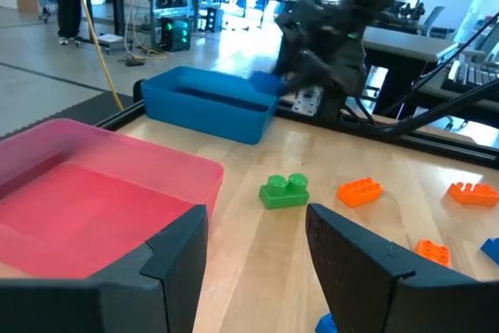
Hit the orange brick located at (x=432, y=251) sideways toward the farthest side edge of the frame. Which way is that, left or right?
left
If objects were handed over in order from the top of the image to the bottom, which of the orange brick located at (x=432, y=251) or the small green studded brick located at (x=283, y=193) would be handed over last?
the orange brick
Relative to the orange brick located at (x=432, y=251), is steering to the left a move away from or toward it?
away from
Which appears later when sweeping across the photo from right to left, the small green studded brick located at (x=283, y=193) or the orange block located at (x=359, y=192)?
the small green studded brick
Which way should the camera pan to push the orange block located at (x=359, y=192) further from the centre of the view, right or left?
left
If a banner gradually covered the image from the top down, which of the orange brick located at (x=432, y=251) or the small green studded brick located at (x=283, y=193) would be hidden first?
the small green studded brick
